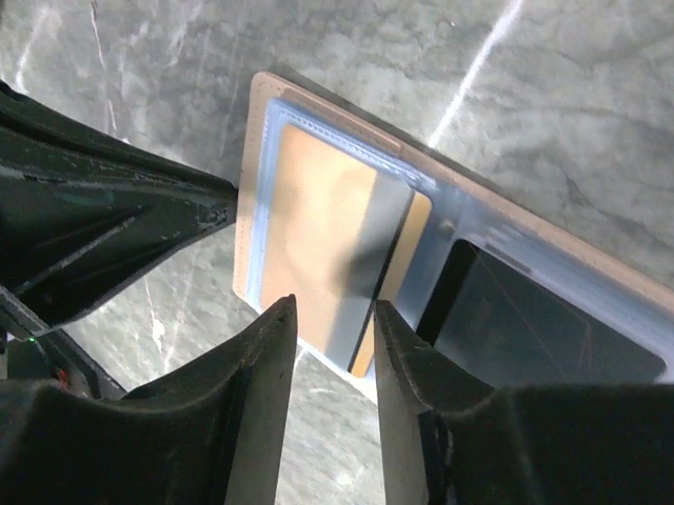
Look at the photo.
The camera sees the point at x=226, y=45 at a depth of 16 cm.
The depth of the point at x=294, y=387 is 22 cm.
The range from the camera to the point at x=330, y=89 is 14 cm.
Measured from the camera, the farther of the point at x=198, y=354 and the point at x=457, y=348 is the point at x=198, y=354.
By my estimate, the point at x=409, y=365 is 9 cm from the camera.
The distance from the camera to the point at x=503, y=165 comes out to 11 cm.
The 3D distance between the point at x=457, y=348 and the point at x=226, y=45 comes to 13 cm.
